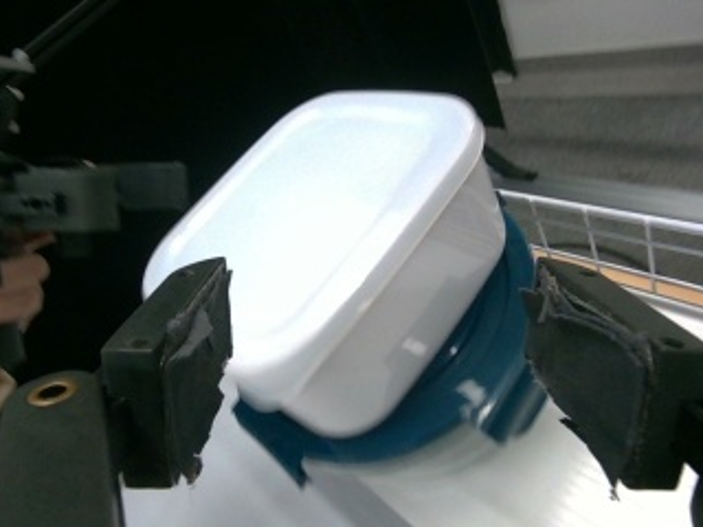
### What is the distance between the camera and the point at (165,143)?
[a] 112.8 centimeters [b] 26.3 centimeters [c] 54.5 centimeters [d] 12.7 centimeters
[a] 112.8 centimeters

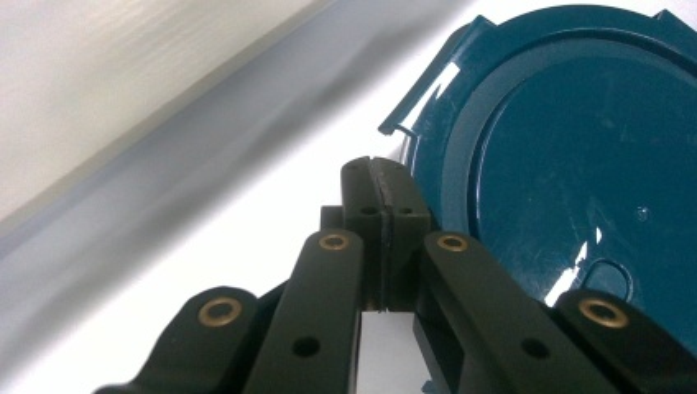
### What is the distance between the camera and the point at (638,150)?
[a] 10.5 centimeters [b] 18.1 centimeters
[a] 10.5 centimeters

